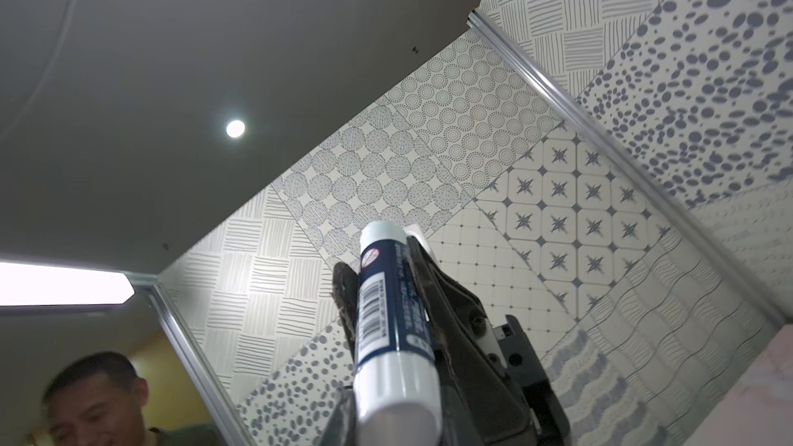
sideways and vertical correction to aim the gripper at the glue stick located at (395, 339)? right 0.0 centimeters, then up 2.0 centimeters
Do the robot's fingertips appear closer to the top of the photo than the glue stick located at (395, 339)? no
